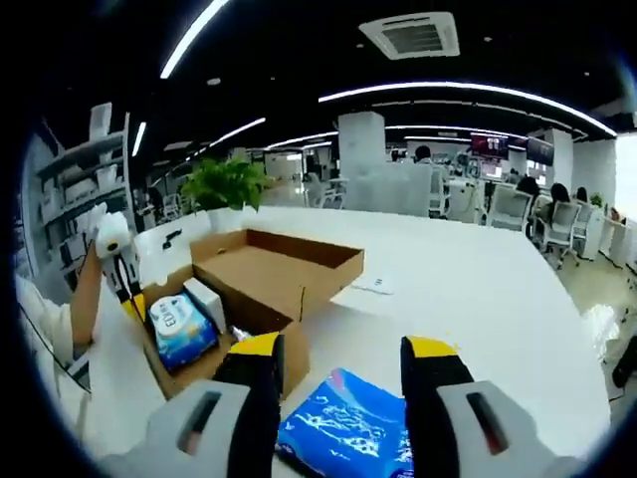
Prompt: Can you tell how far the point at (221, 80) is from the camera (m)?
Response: Roughly 2.08 m.

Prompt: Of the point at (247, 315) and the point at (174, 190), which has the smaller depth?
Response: the point at (247, 315)

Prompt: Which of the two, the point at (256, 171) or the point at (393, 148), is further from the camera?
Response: The point at (393, 148) is more distant.

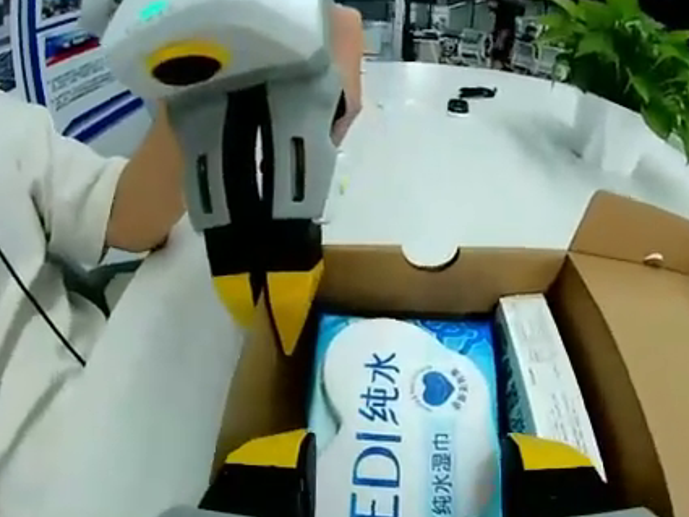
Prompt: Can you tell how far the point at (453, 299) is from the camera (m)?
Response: Roughly 0.17 m.

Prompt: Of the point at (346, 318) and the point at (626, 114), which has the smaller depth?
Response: the point at (346, 318)

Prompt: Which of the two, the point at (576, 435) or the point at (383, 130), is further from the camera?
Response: The point at (383, 130) is more distant.

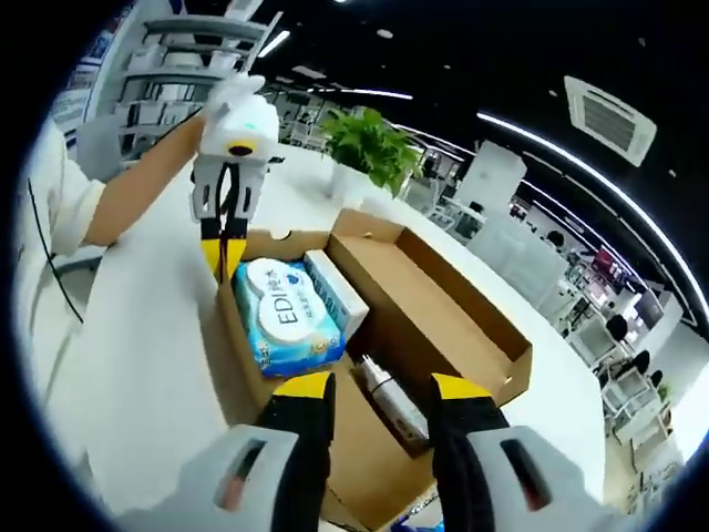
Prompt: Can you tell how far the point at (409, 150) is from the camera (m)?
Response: Roughly 0.65 m.

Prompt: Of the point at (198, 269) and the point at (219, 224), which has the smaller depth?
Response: the point at (219, 224)

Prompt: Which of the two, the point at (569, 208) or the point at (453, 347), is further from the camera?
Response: The point at (569, 208) is more distant.

